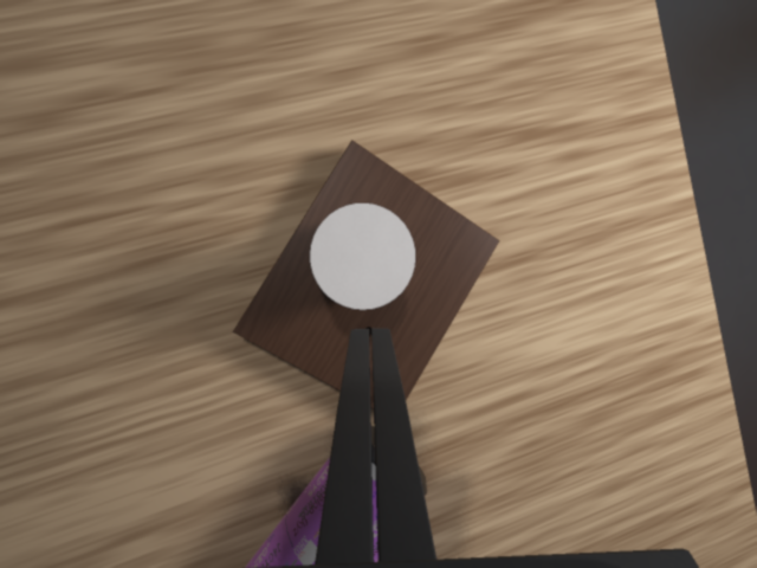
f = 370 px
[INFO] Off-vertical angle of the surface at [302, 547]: 47 deg
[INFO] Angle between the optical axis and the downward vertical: 10 deg
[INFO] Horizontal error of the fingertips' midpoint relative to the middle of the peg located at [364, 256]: 27 millimeters
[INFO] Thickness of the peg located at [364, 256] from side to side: 43 millimeters
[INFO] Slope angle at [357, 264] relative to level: 0 deg
